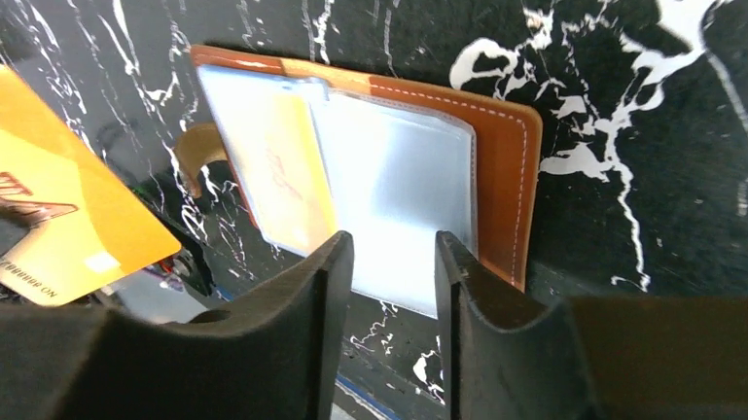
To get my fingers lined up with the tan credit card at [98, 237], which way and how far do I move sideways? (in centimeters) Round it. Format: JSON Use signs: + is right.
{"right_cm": -10}

